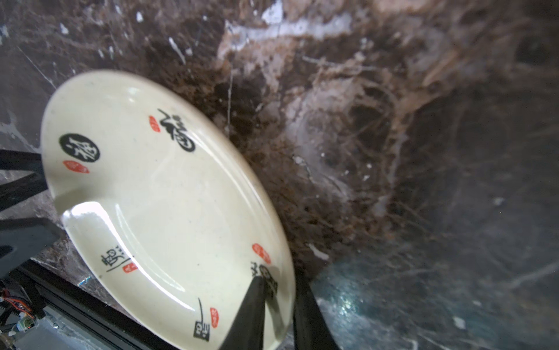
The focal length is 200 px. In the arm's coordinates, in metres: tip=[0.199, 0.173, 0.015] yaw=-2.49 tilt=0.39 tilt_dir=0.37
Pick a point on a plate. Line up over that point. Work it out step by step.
Plate: pixel (164, 207)
Where the gripper would land: (277, 285)
Error right in the image ~ -0.068 m
Error up in the image ~ 0.026 m
Image right, in the arm's axes = (cos(yaw), sin(yaw)) = (cos(-2.49), sin(-2.49)) = (-0.795, -0.606)
Image up, in the arm's axes = (-sin(yaw), cos(yaw)) = (0.606, -0.795)
Move = error right * image right + error up * image up = -0.068 * (-0.795, -0.606) + 0.026 * (0.606, -0.795) = (0.070, 0.021) m
Target = tip + move = (0.199, 0.173) + (0.070, 0.021) = (0.269, 0.194) m
Distance to move = sqrt(0.070**2 + 0.021**2) = 0.073 m
Lined up already (within 0.02 m)? 0.073 >= 0.02, so no
